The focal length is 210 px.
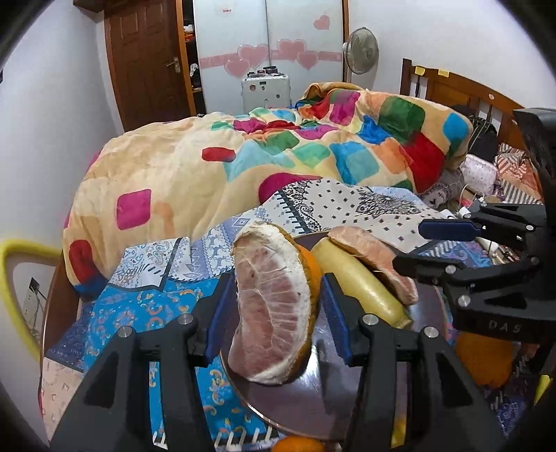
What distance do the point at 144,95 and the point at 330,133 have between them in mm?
2294

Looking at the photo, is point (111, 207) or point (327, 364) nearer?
point (327, 364)

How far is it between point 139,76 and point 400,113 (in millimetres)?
2457

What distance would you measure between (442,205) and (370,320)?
0.678 meters

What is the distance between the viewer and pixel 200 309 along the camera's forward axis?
82 mm

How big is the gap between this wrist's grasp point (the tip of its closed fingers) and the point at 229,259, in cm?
19.3

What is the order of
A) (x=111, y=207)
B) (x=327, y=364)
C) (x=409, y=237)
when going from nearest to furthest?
(x=327, y=364)
(x=409, y=237)
(x=111, y=207)

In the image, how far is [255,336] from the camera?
12.2cm

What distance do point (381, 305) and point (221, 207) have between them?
0.962ft

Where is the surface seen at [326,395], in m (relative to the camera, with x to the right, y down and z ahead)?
(0.034, 0.125, 0.116)

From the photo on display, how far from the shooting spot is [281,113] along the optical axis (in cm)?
86.3

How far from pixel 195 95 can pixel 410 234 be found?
1920 mm

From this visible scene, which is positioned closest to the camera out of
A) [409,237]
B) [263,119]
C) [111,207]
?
[409,237]

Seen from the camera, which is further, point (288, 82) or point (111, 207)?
point (288, 82)

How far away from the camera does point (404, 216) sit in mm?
245

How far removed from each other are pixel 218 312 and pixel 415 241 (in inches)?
9.17

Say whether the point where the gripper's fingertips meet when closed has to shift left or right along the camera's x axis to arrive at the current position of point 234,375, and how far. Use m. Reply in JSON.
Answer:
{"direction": "left", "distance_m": 0.032}

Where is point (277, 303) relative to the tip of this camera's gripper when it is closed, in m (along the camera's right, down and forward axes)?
(-0.001, 0.012, -0.011)

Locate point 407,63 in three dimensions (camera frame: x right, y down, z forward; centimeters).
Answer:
(92.3, -115.1, 98.6)

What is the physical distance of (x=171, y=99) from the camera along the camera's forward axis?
1824mm

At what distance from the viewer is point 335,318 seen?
84 millimetres

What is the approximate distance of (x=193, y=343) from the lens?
63 mm

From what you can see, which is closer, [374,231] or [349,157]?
[374,231]

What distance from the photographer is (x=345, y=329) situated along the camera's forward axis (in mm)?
72

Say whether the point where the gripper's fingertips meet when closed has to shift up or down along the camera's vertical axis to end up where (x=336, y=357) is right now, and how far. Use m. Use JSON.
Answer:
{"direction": "down", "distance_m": 0.070}

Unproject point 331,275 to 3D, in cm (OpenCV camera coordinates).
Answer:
(2.9, 2.8, 11.3)

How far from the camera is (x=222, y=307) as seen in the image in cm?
8.8
